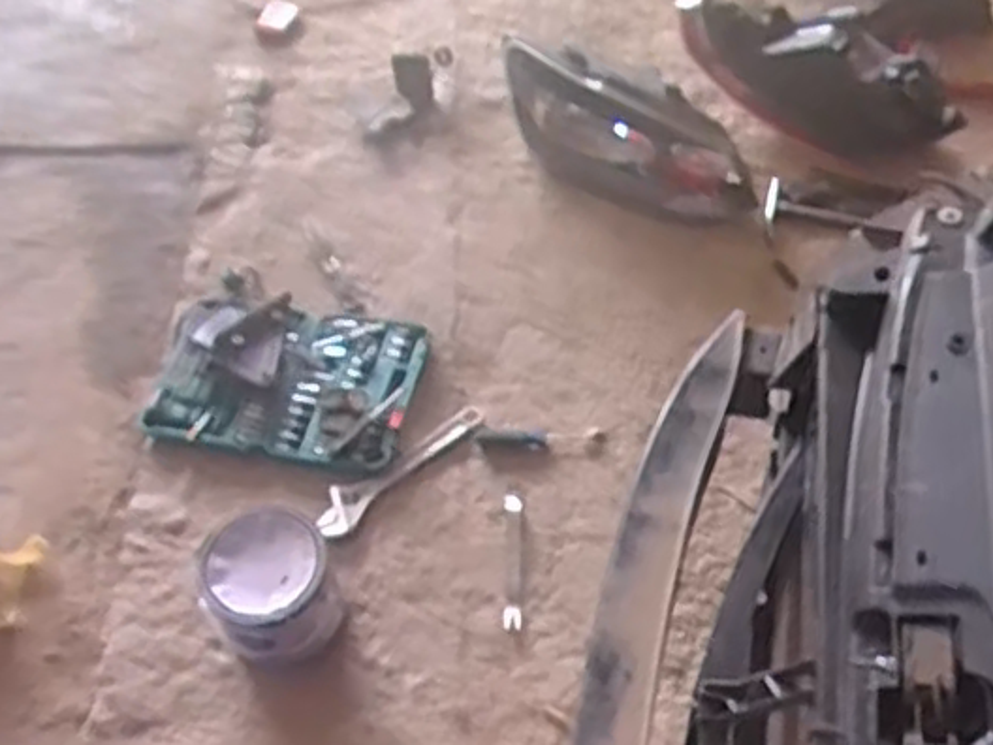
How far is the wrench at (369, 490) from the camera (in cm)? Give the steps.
Edges: (319, 531), (473, 407)
Physical size parallel to the image plane: about 29.5 cm
Apparent size = sqrt((473 - 319)^2 + (531 - 407)^2) = 198 px
Focal length: about 1120 px
Depth = focal length * physical size / apparent size = 1120 * 29.5 / 198 = 166.9 cm
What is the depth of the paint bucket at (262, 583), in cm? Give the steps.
Edges: (271, 505), (271, 663)
Physical size parallel to the image plane: about 20.5 cm
Apparent size = 663 - 505 = 158 px
Depth = focal length * physical size / apparent size = 1120 * 20.5 / 158 = 145.3 cm
